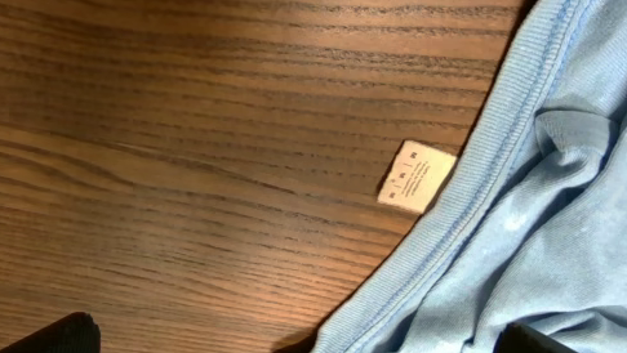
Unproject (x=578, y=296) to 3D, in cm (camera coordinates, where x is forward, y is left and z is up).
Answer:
(17.4, -11.0, -5.0)

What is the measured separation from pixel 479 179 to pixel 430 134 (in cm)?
2.8

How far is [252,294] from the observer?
7.10 inches

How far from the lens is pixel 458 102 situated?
15.2cm

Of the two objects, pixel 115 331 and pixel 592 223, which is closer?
pixel 592 223

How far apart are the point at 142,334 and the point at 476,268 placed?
5.94 inches

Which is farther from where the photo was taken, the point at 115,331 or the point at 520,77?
the point at 115,331

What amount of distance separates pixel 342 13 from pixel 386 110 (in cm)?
3.6

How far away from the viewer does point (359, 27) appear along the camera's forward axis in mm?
138

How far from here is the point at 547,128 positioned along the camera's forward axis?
14.9 centimetres

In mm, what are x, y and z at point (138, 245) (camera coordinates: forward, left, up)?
(165, 70, -28)

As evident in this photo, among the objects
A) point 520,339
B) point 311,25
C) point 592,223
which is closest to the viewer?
point 520,339

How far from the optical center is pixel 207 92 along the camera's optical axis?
14.2cm

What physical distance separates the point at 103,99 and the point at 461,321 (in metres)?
0.17

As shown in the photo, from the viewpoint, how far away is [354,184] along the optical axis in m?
0.16

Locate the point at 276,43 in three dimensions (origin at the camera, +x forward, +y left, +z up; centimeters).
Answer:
(13.8, 1.2, 4.3)

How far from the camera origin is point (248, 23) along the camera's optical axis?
0.13m

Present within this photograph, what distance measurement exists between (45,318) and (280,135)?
0.434 ft

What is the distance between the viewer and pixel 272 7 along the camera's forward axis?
133mm

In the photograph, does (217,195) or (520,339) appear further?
(217,195)

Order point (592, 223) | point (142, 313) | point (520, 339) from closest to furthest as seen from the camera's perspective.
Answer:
point (520, 339)
point (592, 223)
point (142, 313)

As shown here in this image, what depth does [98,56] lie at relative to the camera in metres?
0.13
